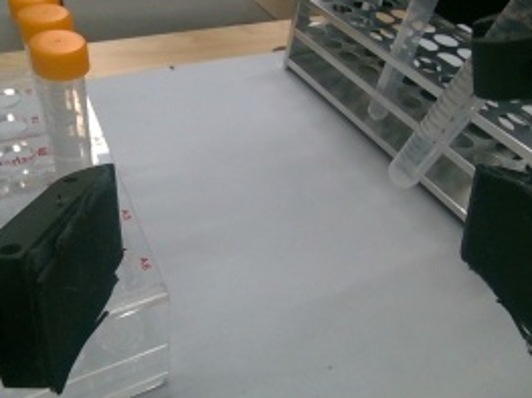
How wide is the orange cap at (57, 45) where the fingers would close on it? Tell me briefly. Answer: 0.020 metres, roughly.
Looking at this photo, what's the depth of the orange cap at (57, 45)? Tell me briefly. Answer: Approximately 0.162 metres.
